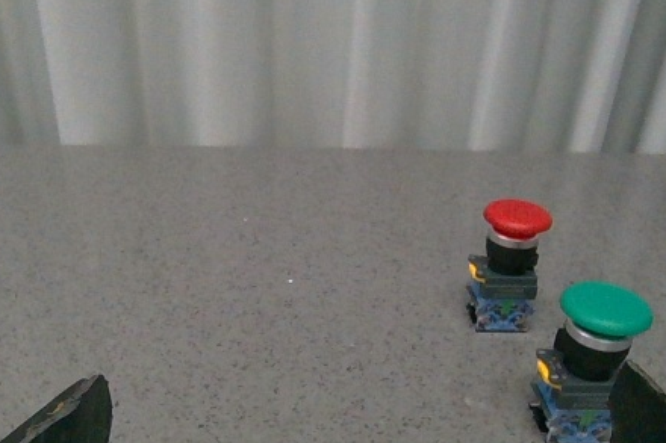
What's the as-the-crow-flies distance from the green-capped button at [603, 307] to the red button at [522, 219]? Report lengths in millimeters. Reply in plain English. The green-capped button at [603, 307] and the red button at [522, 219] sit about 88 mm from each other.
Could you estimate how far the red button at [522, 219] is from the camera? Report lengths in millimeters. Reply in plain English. In camera coordinates, the red button at [522, 219] has a depth of 342 mm.
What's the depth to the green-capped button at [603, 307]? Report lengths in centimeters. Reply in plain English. Looking through the camera, the green-capped button at [603, 307] is about 26.6 cm away.
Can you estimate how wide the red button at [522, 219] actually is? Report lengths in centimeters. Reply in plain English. The physical width of the red button at [522, 219] comes out to 3.6 cm.
